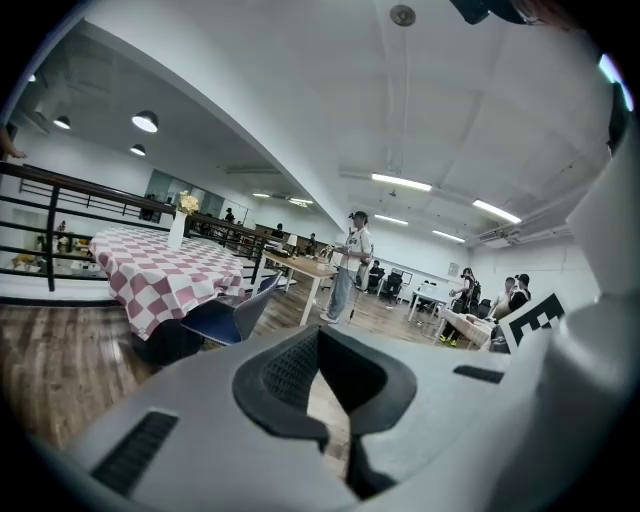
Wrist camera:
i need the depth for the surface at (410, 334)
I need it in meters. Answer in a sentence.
It's roughly 2.52 metres from the lens.
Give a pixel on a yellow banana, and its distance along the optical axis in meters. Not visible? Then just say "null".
null
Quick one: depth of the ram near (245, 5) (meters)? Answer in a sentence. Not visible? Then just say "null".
null
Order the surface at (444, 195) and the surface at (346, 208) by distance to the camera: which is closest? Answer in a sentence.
Pretty sure it's the surface at (444, 195).
